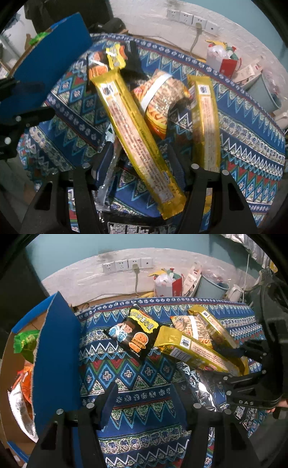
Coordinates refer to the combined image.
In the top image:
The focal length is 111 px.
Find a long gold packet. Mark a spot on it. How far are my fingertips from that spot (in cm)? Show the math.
Where the fingertips would meet: at (140, 147), depth ≈ 12.9 cm
Long gold packet: at (135, 126), depth ≈ 11.0 cm
Ahead = object depth - fingertip depth = 11.0 - 12.9 = -1.9 cm
Right of the fingertips ≈ -0.5 cm
Down from the fingertips ≈ -2.7 cm
Total distance = √(ahead² + right² + down²) = √((-1.9)² + (-0.5)² + (-2.7)²) = 3.3 cm
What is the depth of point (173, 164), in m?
0.090
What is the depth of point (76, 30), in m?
0.173
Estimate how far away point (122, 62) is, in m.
0.161
